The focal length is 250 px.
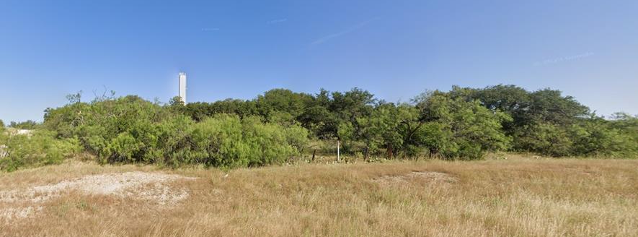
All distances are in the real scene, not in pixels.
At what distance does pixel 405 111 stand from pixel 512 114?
771 inches

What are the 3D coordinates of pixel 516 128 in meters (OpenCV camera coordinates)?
(20.54, 1.02, 24.66)

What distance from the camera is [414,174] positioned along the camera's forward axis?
9.40m

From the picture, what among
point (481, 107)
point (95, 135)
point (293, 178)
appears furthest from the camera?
point (481, 107)

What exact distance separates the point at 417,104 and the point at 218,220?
54.0 ft

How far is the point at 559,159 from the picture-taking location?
15.2 meters

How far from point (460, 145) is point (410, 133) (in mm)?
3183

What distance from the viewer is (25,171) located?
10.4 metres

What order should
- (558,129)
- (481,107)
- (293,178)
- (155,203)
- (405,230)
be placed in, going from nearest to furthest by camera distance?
(405,230), (155,203), (293,178), (481,107), (558,129)

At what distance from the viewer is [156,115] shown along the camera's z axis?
1693cm

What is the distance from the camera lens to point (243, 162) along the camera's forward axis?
11662 millimetres

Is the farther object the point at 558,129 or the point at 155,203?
the point at 558,129

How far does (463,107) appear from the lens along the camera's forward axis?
16.6 m

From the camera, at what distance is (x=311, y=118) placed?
83.6ft

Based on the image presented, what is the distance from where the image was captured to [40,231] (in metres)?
4.18

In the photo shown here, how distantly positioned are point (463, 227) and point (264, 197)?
15.7ft

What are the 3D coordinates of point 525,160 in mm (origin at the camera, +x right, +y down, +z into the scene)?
(12119, 2472, 13872)

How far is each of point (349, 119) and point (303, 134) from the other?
9804 mm

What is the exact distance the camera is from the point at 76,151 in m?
13.0

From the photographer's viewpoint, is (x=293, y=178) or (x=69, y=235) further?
(x=293, y=178)

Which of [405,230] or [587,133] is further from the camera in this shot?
[587,133]

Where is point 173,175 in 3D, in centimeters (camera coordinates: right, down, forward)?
(-526, 211, 952)

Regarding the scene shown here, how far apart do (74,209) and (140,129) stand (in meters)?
8.16
